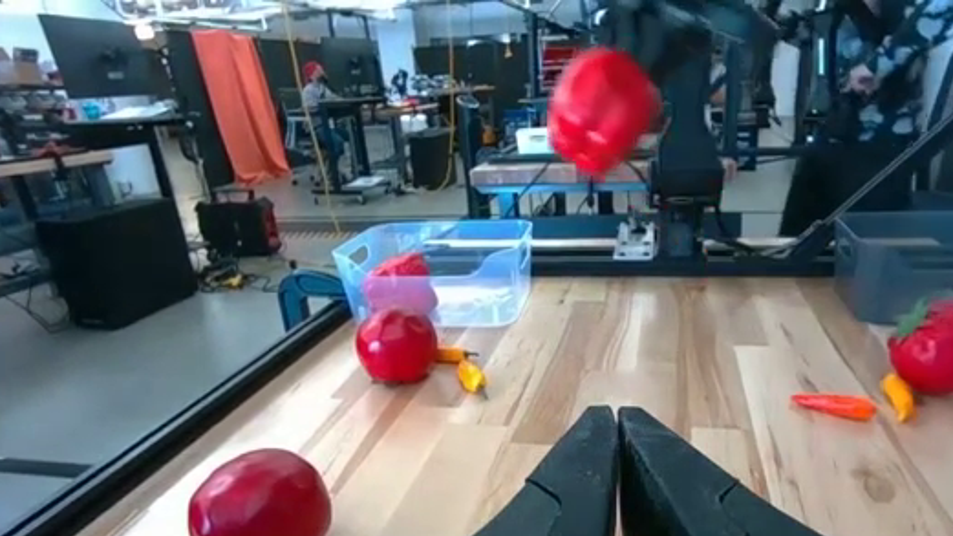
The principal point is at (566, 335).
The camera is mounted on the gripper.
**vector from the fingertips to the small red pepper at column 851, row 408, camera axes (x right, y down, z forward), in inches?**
(7.6, 1.3, 12.3)

